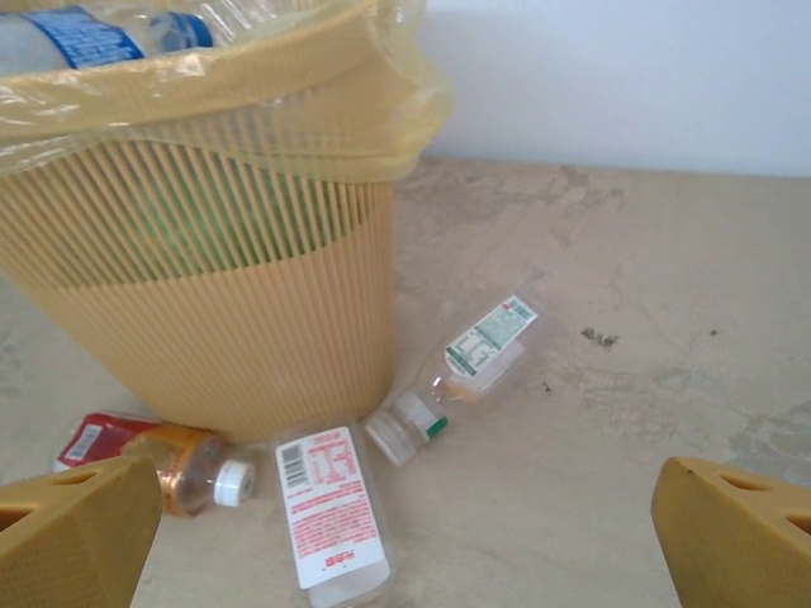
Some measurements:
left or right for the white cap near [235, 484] Left.
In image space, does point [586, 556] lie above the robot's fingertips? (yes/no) No.
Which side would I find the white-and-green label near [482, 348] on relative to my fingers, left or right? Right.
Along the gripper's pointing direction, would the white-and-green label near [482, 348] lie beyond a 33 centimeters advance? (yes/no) No.
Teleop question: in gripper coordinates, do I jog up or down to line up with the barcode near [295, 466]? Down.
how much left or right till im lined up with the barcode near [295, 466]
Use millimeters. 74 millimeters left.
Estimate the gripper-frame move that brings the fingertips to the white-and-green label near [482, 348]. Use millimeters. 55 millimeters right, 125 millimeters down, 245 millimeters forward.
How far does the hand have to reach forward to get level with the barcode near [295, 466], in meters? About 0.177 meters.
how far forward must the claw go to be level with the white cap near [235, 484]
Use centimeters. About 17.4 centimeters.
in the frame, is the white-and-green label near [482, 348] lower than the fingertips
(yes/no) No.
